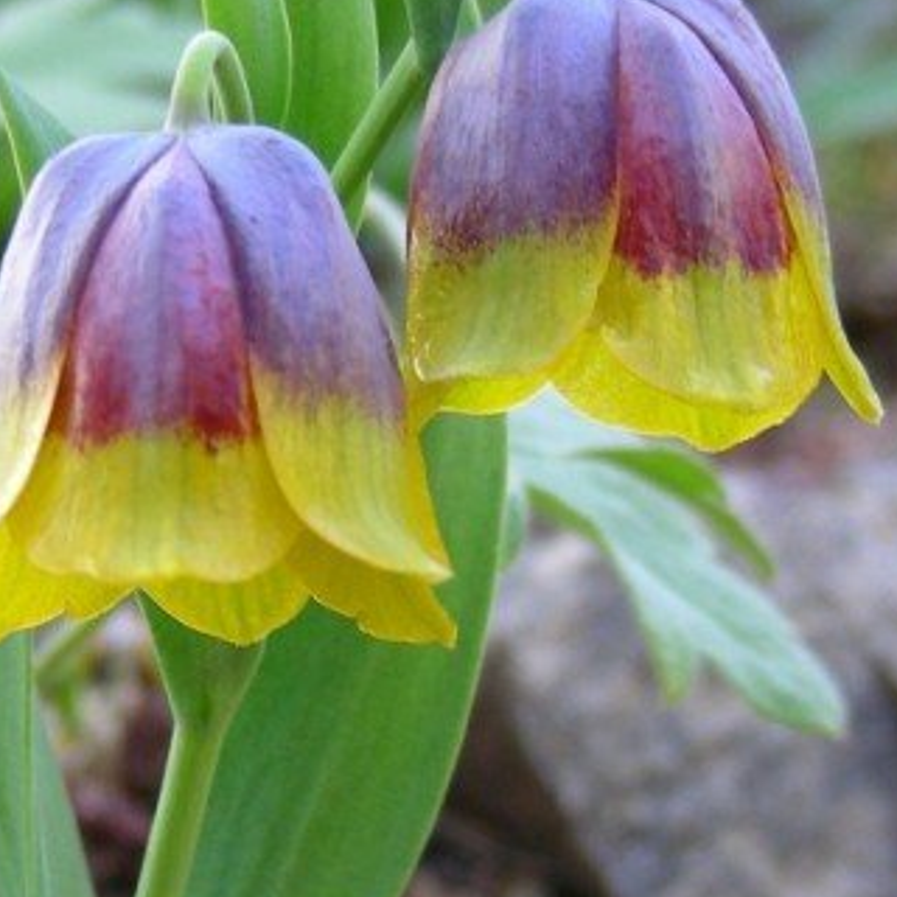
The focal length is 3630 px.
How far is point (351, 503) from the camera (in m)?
0.163
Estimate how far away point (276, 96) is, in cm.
18.6
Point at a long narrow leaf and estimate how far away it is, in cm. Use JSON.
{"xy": [306, 856], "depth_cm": 20.0}
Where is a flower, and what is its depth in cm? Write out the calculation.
Position in the image: (192, 402)
Edge pixels: (141, 138), (236, 637)
Apparent span = √((236 − 141)² + (637 − 138)²) = 508 px
Physical span ≈ 2.3 cm
Depth = focal length × physical span / apparent span = 3630 × 2.3 / 508 = 16.4 cm
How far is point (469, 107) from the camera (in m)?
0.171
